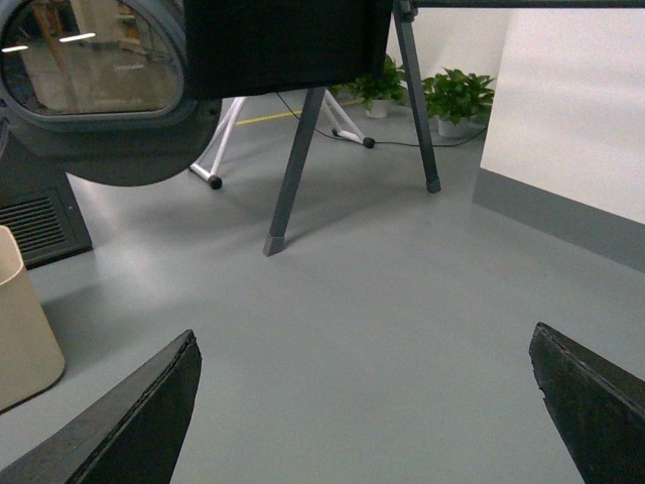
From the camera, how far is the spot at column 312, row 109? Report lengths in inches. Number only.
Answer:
38.4
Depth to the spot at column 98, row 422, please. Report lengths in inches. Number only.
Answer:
2.7
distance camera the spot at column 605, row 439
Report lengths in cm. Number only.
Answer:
7.6
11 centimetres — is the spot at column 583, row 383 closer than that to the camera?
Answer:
yes
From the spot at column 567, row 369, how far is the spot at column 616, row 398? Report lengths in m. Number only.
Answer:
0.012
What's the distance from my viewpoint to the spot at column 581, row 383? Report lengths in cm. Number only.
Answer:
8.1
